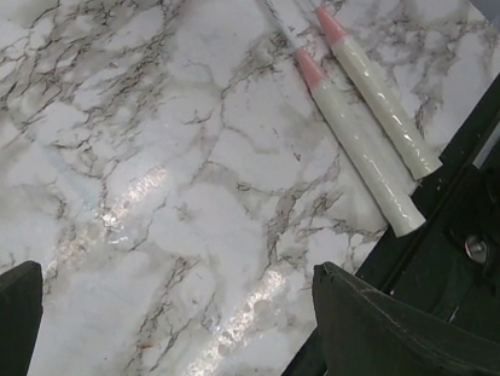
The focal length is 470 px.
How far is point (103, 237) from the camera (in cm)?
34.8
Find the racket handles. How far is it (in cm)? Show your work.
Location: (362, 145)
Opposite edges: (318, 82), (413, 231)
Size in the image = √((413 − 318)² + (231 − 82)²) = 177 px
Physical size ≈ 16.6 cm
Depth = focal length × physical size ÷ size in the image = 470 × 16.6 ÷ 177 = 44.1 cm
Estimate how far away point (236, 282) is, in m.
0.37
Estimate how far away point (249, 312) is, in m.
0.37
